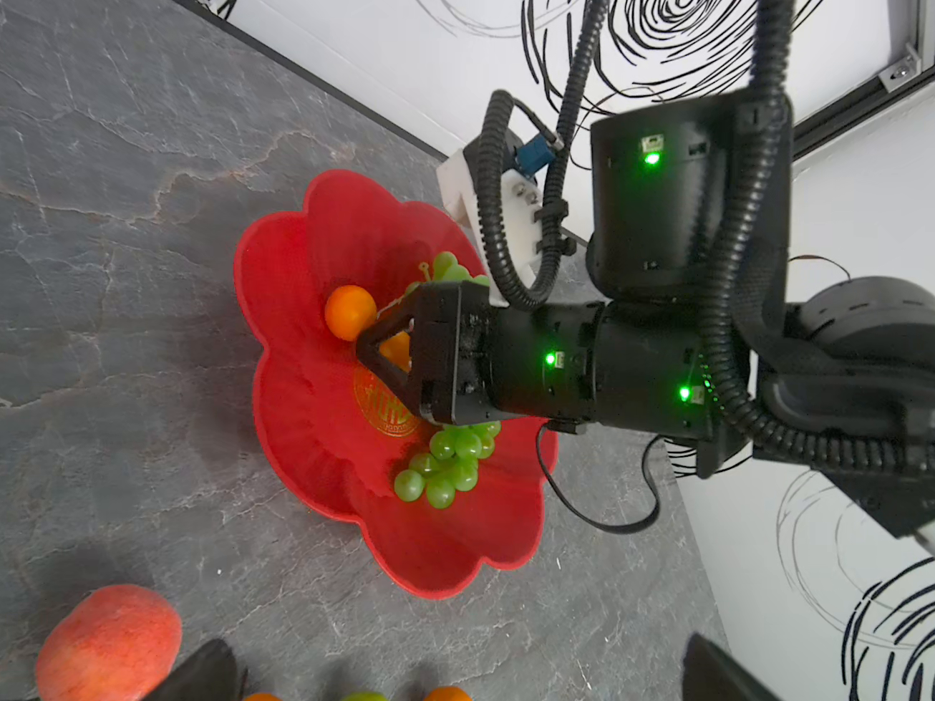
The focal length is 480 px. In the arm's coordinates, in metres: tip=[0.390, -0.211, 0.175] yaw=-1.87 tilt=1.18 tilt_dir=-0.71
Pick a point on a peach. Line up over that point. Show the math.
Peach: at (107, 651)
Where the gripper would land: (165, 682)
Gap right in the image ≈ -0.032 m
Gap up in the image ≈ 0.007 m
Image right, in the arm's axes = (cos(yaw), sin(yaw)) = (cos(-1.87), sin(-1.87)) = (-0.295, -0.956)
Image up, in the arm's axes = (-sin(yaw), cos(yaw)) = (0.956, -0.295)
Move = gap right × image right + gap up × image up = -0.032 × (-0.295, -0.956) + 0.007 × (0.956, -0.295) = (0.016, 0.029) m
Goal = tip + move = (0.390, -0.211) + (0.016, 0.029) = (0.406, -0.182) m
Distance to move = √(0.016² + 0.029²) = 0.033 m
Lined up before moving (within 0.02 m)? 0.033 ≥ 0.02, so no
